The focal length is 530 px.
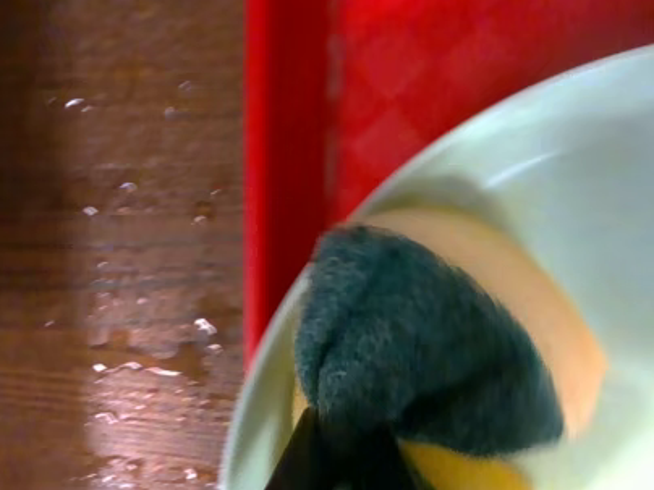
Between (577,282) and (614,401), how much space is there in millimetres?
28

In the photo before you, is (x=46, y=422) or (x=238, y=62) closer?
(x=238, y=62)

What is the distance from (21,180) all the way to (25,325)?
3.7 centimetres

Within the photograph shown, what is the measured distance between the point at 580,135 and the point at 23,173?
0.127m

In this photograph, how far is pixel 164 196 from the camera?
126mm

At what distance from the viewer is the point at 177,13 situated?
11.8 cm

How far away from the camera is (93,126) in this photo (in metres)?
0.125

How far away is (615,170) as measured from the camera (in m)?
0.103

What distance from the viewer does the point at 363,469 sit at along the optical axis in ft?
0.246

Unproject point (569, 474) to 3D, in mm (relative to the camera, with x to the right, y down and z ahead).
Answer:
(54, 52, 115)

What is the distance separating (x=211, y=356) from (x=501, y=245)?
0.074 meters

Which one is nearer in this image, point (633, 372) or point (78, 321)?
point (633, 372)

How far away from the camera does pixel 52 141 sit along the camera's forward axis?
0.127 metres

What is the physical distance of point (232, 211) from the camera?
0.408 feet

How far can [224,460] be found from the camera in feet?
0.441

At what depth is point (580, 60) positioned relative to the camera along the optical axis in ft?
0.349

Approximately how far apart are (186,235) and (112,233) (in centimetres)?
1.9

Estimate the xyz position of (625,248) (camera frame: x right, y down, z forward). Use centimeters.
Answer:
(6.2, 0.1, 10.6)

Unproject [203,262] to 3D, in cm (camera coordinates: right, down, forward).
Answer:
(-3.0, 0.4, 12.7)

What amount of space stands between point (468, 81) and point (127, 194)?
0.271 ft
